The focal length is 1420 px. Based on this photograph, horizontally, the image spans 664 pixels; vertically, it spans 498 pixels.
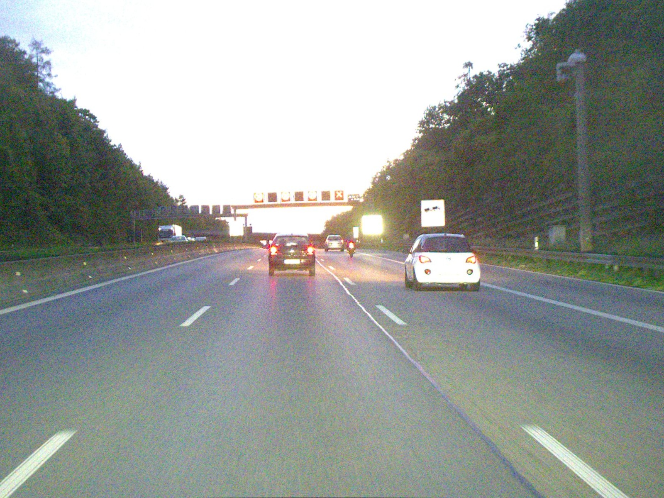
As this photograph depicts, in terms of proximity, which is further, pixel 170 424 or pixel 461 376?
pixel 461 376

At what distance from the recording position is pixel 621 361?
648 inches

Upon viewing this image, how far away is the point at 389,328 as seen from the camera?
21.7 meters

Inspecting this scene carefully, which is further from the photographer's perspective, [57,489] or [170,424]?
[170,424]

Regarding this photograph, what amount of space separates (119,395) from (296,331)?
8162mm

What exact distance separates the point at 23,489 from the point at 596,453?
3875 millimetres

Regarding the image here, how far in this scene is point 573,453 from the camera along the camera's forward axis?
9.77m

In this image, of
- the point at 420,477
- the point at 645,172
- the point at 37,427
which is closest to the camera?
the point at 420,477

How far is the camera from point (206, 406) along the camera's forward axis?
12279 mm

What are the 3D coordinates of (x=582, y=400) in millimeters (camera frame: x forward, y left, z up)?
(12745, -2239, -1345)

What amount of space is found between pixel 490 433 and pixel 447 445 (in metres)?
0.56

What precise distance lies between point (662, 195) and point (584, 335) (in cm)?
3852

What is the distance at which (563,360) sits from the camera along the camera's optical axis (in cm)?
1648

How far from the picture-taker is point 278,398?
42.0 ft

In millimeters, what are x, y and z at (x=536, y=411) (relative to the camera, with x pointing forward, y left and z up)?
(12018, -1724, -1357)

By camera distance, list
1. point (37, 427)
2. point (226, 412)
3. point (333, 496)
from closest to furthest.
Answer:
point (333, 496) → point (37, 427) → point (226, 412)

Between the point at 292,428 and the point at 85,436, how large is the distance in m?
1.58

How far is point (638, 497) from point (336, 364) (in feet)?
26.1

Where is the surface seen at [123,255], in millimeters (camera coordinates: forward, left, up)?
(48811, 7188, -231)

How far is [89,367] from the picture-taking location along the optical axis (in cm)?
1558

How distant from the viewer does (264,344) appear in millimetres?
18695

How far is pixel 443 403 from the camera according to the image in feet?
40.9
